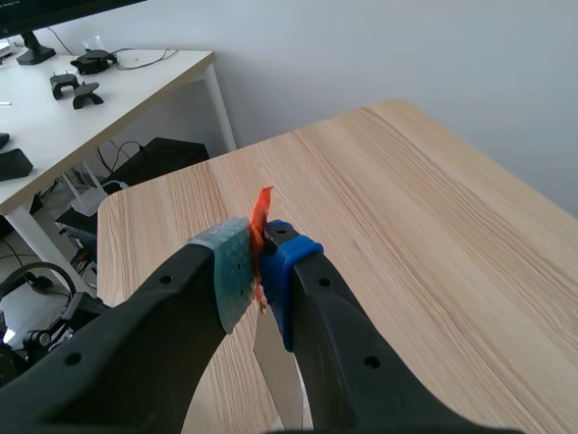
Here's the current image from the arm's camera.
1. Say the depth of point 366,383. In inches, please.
2.4in
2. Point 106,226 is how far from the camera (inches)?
23.7in
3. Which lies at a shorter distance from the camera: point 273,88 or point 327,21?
point 327,21
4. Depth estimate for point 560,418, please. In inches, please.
13.0in
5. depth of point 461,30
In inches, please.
29.4in
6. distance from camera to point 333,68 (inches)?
36.2in
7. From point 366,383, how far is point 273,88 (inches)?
40.5in
